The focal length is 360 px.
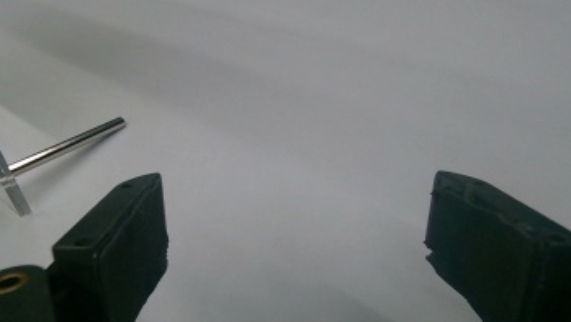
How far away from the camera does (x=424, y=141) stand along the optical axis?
18.2 centimetres

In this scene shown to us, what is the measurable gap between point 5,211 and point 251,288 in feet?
0.393

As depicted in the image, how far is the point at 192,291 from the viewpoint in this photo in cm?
12.7

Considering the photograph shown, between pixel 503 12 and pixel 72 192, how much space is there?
31.9 centimetres

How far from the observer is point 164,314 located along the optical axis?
120 mm

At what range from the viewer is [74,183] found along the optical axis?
0.165m

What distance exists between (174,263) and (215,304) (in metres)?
0.024

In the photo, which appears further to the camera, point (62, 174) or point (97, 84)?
point (97, 84)

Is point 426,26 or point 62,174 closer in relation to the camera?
point 62,174

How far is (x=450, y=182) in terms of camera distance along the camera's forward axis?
89 millimetres

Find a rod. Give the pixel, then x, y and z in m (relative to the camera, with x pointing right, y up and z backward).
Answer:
(66, 149), at (-0.112, 0.006, -0.175)

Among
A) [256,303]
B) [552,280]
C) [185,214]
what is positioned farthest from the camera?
[185,214]

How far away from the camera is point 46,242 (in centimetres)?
14.1

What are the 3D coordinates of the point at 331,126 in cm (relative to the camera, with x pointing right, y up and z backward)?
(2.4, 1.8, -19.1)

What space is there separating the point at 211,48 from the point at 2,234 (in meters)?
0.172

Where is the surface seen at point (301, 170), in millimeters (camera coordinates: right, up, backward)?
(7, -5, -169)

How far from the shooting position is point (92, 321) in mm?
62

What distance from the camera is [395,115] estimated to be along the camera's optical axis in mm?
197
